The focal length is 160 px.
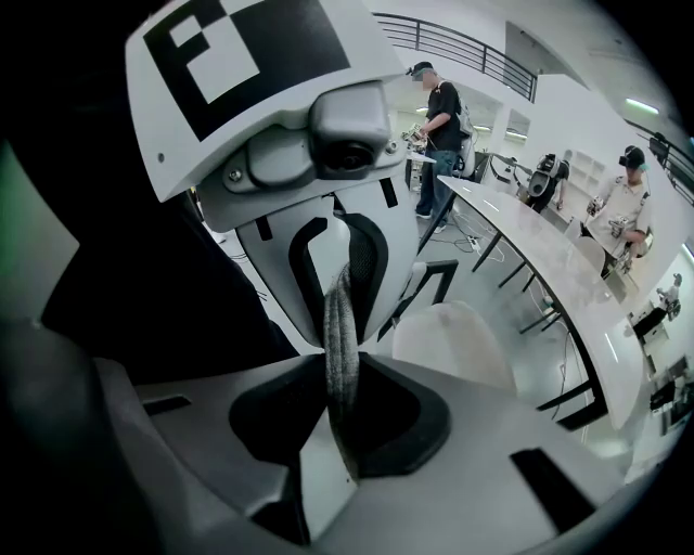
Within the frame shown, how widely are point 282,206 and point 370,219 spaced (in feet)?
0.210

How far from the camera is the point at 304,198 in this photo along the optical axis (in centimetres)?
10.8

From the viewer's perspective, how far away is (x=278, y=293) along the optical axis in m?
0.118

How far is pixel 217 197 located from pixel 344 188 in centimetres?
10.6

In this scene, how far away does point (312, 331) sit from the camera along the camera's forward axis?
0.416 feet

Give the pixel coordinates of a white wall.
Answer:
(563, 102)

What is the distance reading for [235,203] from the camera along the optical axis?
0.356ft

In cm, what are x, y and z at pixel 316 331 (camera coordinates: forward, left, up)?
(12.7, 2.5, -4.6)

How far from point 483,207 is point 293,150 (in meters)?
0.687

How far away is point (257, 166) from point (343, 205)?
7.5 centimetres

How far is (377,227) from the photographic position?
11.5 centimetres

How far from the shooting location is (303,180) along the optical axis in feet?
0.356

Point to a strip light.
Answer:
(642, 106)

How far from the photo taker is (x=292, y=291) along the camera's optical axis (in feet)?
0.390

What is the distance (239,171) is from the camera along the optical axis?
0.343 ft

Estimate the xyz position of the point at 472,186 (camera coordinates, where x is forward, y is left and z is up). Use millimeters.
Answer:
(704, -683, 477)

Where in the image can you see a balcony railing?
[465, 49]
